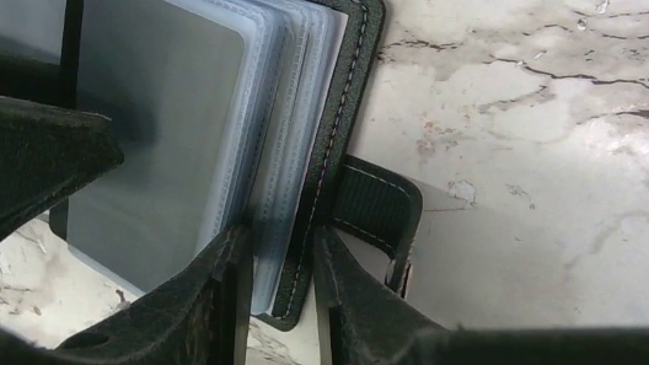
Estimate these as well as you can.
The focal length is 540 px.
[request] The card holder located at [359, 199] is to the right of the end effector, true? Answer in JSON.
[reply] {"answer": true}
